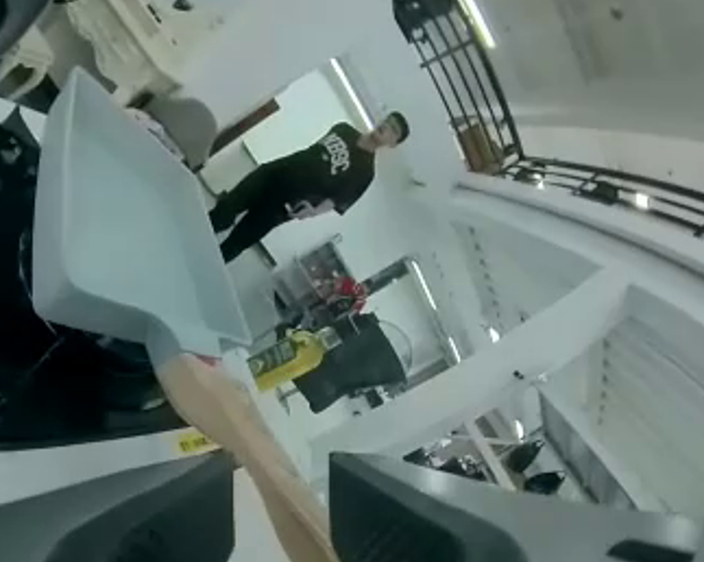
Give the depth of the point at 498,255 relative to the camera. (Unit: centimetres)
about 391.3 centimetres
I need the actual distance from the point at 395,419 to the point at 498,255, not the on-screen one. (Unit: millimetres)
about 2791 millimetres
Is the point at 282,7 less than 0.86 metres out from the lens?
no
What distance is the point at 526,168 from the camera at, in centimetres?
about 399.9 centimetres
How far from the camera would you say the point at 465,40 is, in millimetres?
about 3450 millimetres
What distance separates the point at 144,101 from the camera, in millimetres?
about 1413 millimetres
